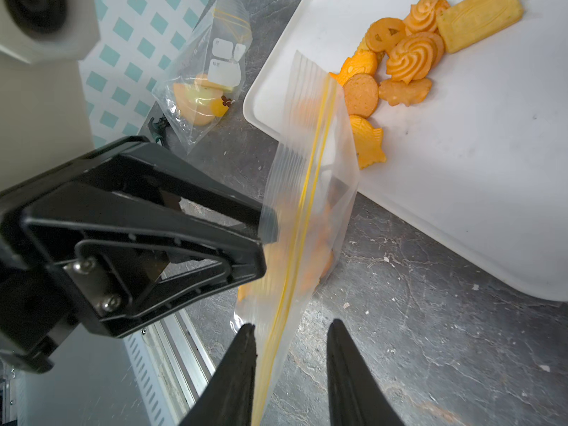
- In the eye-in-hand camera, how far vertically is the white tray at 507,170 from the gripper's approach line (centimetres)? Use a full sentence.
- The up/down move of the end effector in its own frame that lines it up with the white tray is 2.8 centimeters up.
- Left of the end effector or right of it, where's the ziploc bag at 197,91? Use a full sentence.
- With the gripper as reference, the ziploc bag at 197,91 sits to the left.
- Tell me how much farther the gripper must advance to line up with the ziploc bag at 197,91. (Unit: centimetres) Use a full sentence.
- Counting only the direction the gripper points, the ziploc bag at 197,91 is ahead of the jaw tips by 30.1 centimeters.
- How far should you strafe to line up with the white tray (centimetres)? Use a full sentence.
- Measured left/right from the fingertips, the white tray sits 16.9 centimeters right.
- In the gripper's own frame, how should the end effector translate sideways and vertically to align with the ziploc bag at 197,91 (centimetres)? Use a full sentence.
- In the gripper's frame, pointing the fingers straight at the ziploc bag at 197,91 calls for a shift of 12.9 centimeters left and 7.3 centimeters up.
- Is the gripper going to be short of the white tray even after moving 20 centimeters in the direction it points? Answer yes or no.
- No.
